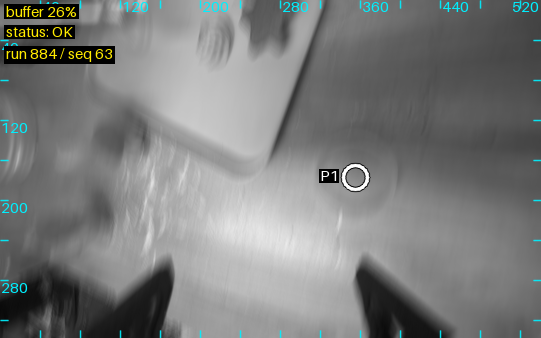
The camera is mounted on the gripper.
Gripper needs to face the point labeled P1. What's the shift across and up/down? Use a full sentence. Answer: Relative to where the gripper currently aims, the point labeled P1 lies 8.0 centimeters to the right and 0.4 centimeters up.
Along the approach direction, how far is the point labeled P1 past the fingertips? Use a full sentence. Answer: Along the gripper's pointing direction, the point labeled P1 lies ahead of the fingertips by 8.5 centimeters.
